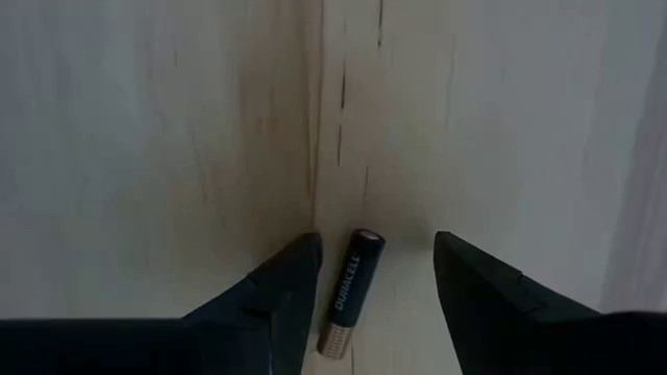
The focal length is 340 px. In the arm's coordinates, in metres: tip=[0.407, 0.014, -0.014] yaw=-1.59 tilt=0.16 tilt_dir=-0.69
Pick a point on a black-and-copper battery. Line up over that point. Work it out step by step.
Black-and-copper battery: pixel (367, 241)
Where the gripper would land: (368, 246)
Offset right in the picture ≈ -0.002 m
Offset up in the picture ≈ 0.006 m
Picture right, in the arm's axes = (cos(yaw), sin(yaw)) = (cos(-1.59), sin(-1.59)) = (-0.019, -1.000)
Picture up, in the arm's axes = (-sin(yaw), cos(yaw)) = (1.000, -0.019)
Move = offset right × picture right + offset up × picture up = -0.002 × (-0.019, -1.000) + 0.006 × (1.000, -0.019) = (0.006, 0.002) m
Target = tip + move = (0.407, 0.014) + (0.006, 0.002) = (0.413, 0.016) m
Distance to move = √(0.006² + 0.002²) = 0.006 m
Already lined up (within 0.02 m)? 0.006 < 0.02, so yes
